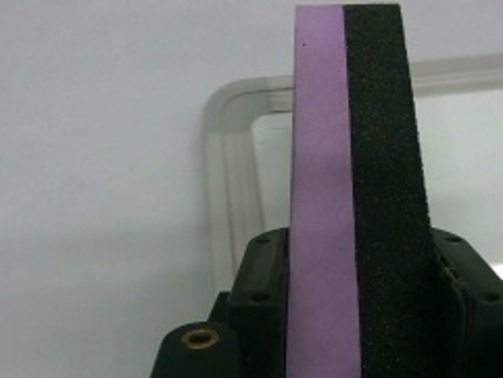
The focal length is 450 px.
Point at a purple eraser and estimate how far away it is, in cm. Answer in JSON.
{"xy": [324, 314], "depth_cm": 8.4}
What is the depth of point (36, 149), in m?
0.173
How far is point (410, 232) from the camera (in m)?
0.090
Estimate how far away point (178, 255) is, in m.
0.153
